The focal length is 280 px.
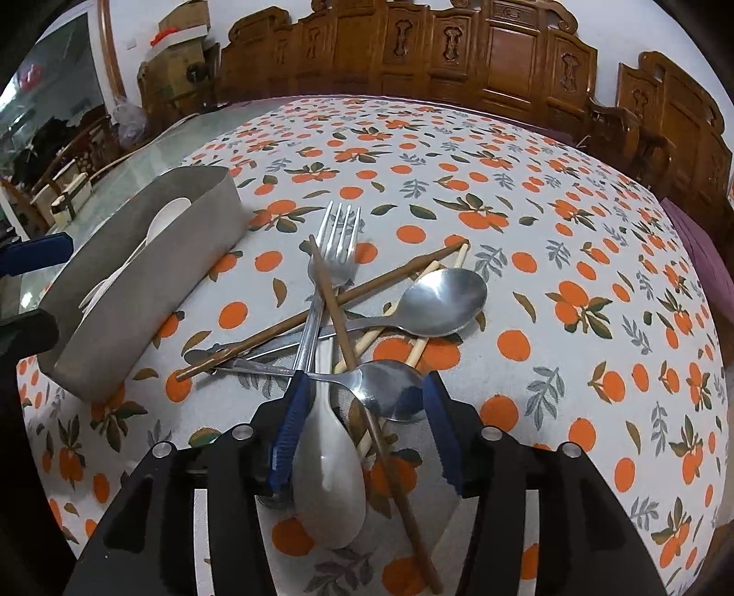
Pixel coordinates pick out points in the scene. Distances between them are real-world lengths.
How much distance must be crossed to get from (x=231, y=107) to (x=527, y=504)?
1.890 meters

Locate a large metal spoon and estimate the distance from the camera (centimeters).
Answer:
(440, 298), 14.2 centimeters

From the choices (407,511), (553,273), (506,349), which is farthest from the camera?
(553,273)

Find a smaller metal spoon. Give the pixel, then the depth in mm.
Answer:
[390, 389], 122 mm

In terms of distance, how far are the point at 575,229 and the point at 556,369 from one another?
0.165 meters

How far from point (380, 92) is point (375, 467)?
135.6 cm

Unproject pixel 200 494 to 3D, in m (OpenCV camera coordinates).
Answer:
(-0.083, 0.093, 0.101)

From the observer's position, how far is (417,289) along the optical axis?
149mm

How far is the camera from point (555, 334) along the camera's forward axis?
0.146m

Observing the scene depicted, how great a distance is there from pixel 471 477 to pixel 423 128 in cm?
44.2

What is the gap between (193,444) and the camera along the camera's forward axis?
0.118 metres

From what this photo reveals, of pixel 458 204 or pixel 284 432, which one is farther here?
pixel 458 204

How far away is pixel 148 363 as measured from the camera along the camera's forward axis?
0.480 ft

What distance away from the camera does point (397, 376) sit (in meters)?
0.125

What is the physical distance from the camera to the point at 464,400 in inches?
5.07

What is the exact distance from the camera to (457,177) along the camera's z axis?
25.7cm

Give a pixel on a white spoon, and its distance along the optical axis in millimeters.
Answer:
(327, 477), 101 millimeters

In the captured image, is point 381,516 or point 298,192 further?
point 298,192

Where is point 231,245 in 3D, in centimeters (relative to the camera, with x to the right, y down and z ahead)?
(-10.7, -5.1, 20.4)

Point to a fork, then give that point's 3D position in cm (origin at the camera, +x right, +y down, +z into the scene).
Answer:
(339, 269), at (-1.6, -2.5, 17.3)

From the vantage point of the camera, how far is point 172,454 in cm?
6.1
